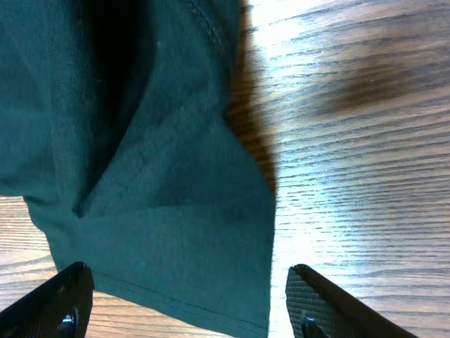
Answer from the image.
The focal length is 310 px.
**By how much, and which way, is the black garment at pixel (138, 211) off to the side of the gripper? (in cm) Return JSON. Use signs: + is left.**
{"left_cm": 2.9}

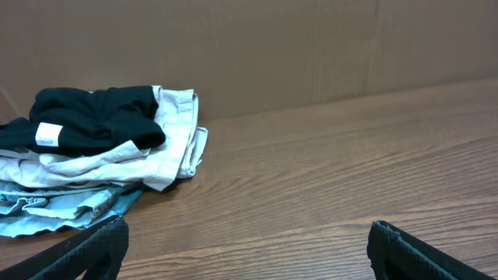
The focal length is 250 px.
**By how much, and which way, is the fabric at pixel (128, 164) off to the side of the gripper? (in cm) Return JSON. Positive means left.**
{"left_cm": 16.4}

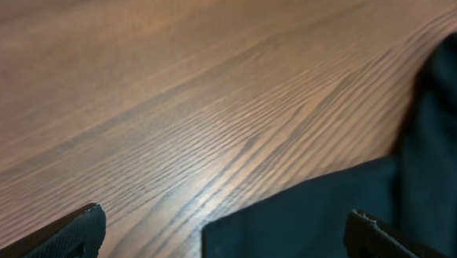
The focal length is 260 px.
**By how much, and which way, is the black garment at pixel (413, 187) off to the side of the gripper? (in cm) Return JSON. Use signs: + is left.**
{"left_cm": -18.1}

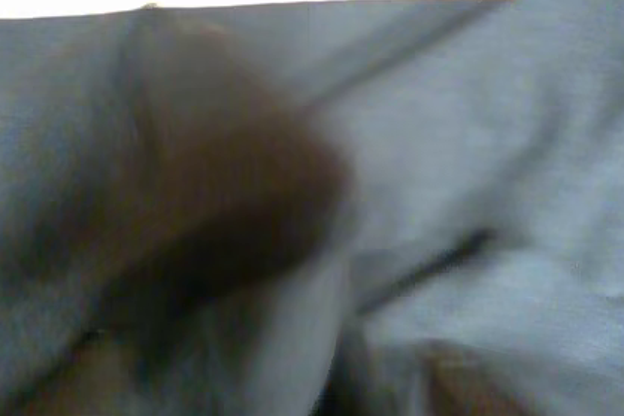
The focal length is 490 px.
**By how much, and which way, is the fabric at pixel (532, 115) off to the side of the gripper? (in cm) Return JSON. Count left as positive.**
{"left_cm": -9.0}

